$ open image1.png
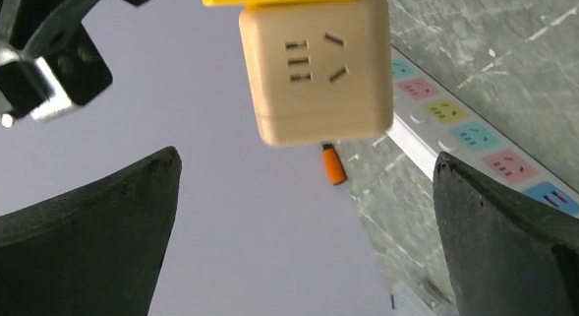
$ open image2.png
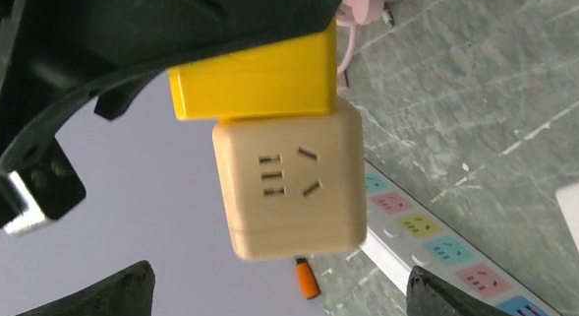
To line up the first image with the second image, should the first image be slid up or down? Down
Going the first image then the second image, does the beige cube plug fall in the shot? Yes
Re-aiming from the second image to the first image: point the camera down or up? Down
